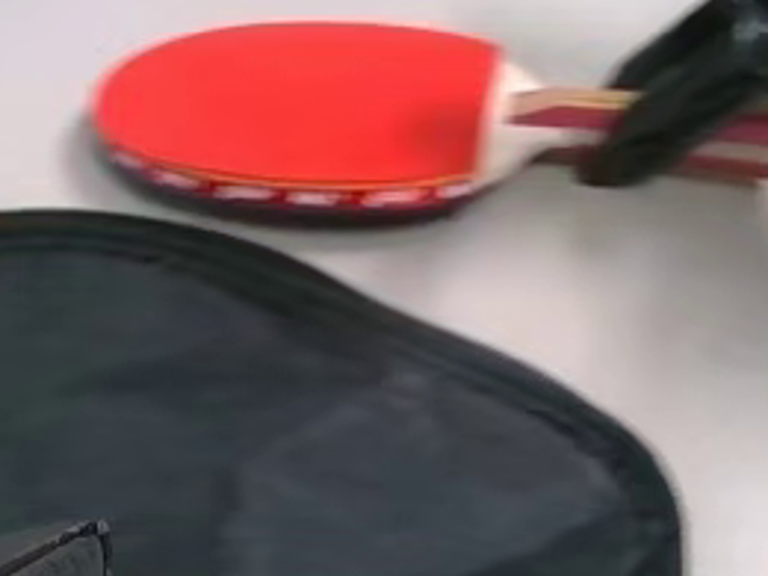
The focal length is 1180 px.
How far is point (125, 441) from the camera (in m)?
0.306
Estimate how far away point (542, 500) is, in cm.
29.6
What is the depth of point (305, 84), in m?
0.444
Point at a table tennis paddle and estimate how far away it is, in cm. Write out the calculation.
Position in the image: (302, 119)
Edges: (93, 122), (609, 122)
Apparent size = 609 - 93 = 516 px
Physical size ≈ 18.0 cm
Depth = focal length × physical size / apparent size = 1180 × 18.0 / 516 = 41.2 cm
